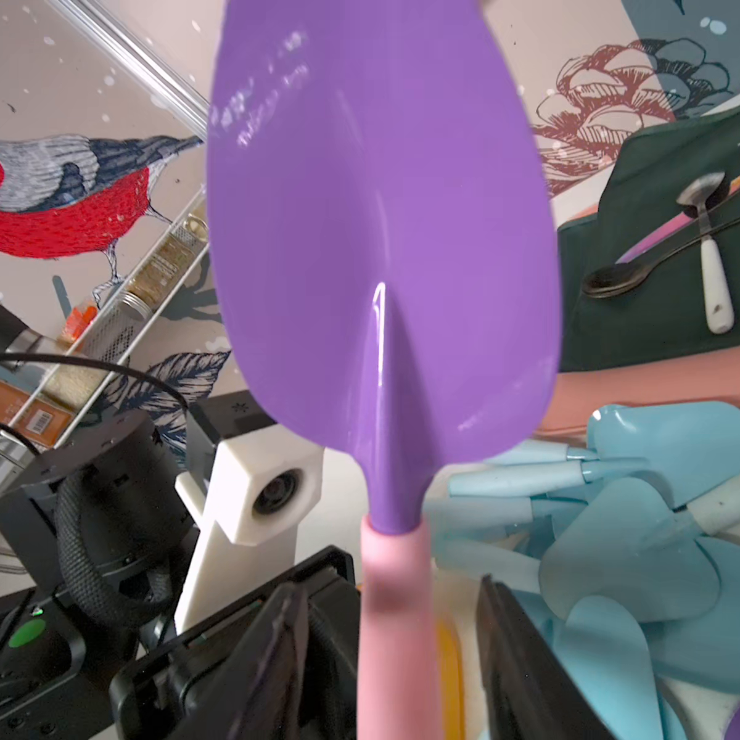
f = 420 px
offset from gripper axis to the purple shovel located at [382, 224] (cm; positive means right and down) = (-0.1, -7.7)
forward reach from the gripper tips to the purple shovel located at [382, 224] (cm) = 0.7
